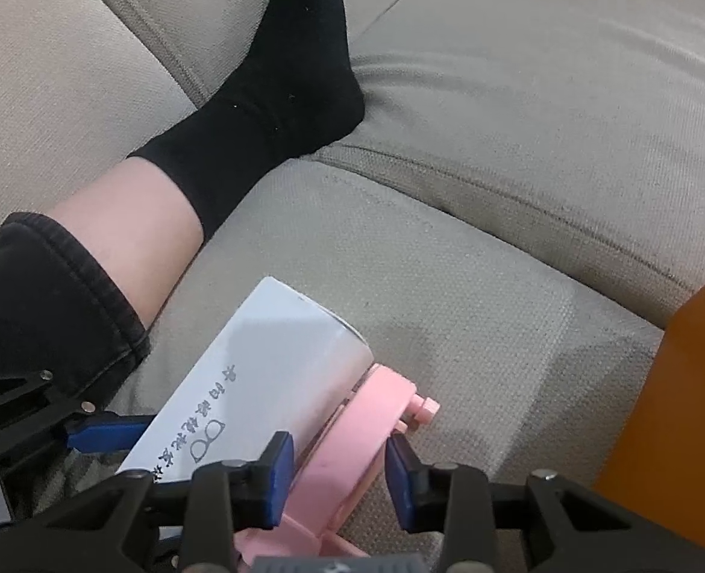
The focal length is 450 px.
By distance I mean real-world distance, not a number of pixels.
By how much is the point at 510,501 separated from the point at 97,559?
3.16 inches

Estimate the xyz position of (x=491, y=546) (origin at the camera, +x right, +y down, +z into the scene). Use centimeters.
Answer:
(2.3, 4.1, 6.1)

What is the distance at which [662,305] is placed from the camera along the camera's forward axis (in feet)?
0.656

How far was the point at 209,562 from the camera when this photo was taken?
55 millimetres

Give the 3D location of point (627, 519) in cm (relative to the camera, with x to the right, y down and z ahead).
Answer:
(4.9, 3.9, 6.0)

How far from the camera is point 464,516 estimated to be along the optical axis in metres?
0.072

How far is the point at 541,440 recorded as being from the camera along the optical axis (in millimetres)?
185

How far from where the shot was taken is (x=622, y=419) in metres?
0.176

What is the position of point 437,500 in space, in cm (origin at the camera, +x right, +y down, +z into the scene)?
(1.9, 4.7, 9.0)

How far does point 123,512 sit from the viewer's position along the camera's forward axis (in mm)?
66

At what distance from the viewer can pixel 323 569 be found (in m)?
0.055

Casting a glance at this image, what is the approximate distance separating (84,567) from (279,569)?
0.099 ft

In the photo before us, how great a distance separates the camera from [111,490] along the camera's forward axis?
7.3cm

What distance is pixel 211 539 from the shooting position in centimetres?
6.2
